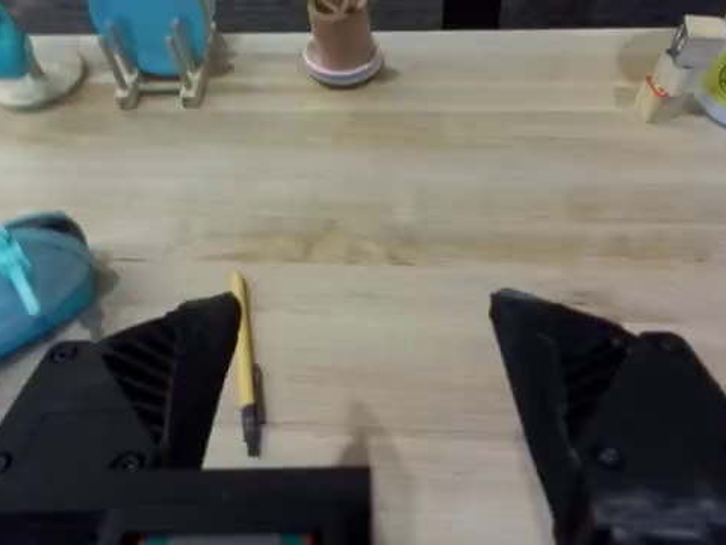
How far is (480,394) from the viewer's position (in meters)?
0.38

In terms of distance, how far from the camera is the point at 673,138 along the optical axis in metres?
0.50

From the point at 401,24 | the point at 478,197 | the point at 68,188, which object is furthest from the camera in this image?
the point at 401,24

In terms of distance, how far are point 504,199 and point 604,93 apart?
0.17m

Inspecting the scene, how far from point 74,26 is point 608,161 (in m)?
2.39

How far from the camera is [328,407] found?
0.38 meters

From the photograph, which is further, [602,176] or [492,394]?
[602,176]

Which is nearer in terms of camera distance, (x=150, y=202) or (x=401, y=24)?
(x=150, y=202)

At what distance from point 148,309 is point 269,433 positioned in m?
0.14

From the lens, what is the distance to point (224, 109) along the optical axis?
0.56 meters

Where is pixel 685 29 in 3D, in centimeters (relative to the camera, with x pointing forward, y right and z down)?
(44.6, 26.2, -19.7)

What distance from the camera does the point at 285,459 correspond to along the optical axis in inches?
14.47

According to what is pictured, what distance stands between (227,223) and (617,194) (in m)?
0.33

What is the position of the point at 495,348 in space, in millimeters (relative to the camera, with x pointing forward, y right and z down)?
(399, 95, 55)

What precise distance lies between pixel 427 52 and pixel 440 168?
0.564ft

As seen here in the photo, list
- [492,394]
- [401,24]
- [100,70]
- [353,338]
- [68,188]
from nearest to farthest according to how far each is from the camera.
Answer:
1. [492,394]
2. [353,338]
3. [68,188]
4. [100,70]
5. [401,24]

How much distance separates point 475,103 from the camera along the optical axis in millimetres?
541

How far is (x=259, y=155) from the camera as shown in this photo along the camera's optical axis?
521 millimetres

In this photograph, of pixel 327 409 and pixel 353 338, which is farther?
pixel 353 338

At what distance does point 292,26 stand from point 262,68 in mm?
1722

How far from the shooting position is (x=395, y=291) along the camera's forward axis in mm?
430

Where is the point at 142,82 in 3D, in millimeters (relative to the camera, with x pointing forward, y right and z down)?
(580, -232, -201)

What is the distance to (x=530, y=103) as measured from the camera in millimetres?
536
